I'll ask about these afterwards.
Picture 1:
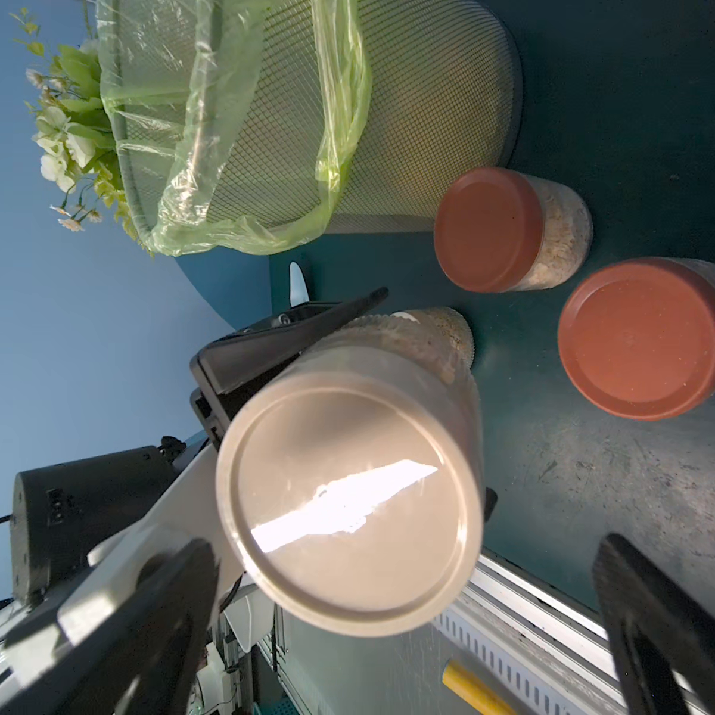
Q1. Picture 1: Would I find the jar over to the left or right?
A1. Right

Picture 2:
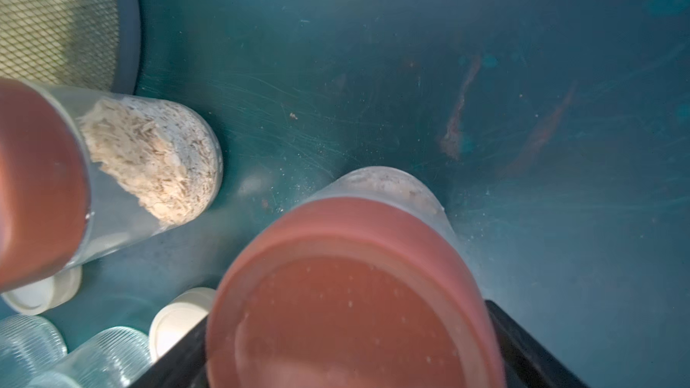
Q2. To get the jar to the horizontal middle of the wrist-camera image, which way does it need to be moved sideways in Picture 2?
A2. Right

